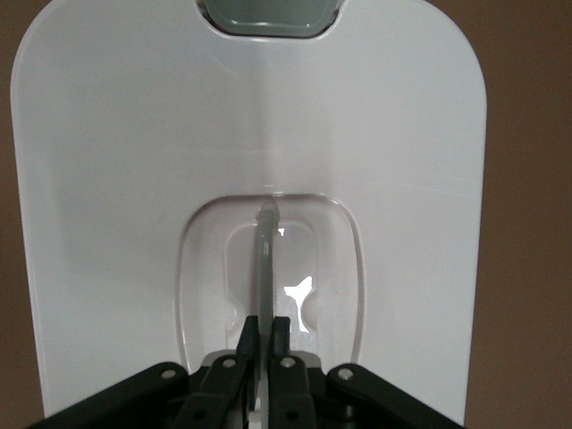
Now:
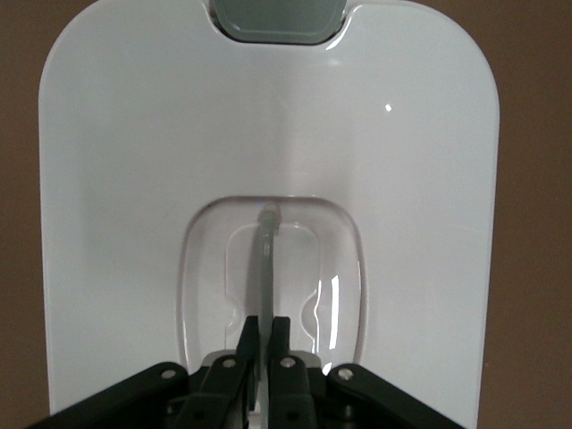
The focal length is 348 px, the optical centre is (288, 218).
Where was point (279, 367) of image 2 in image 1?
on the gripper
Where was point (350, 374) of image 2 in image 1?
on the gripper
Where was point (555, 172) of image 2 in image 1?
[514, 140]
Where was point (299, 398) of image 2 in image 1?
on the gripper
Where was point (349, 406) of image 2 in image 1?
on the gripper
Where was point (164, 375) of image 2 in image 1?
on the gripper
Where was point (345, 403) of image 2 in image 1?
on the gripper
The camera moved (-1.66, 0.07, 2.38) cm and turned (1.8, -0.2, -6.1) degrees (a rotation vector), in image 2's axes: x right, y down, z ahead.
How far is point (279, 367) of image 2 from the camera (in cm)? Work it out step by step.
Match in image 1: it moves with the camera, so can't triangulate
Estimated depth ~ 11.5 cm
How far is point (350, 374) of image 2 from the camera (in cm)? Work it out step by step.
Match in image 1: it moves with the camera, so can't triangulate
Estimated depth ~ 11.0 cm
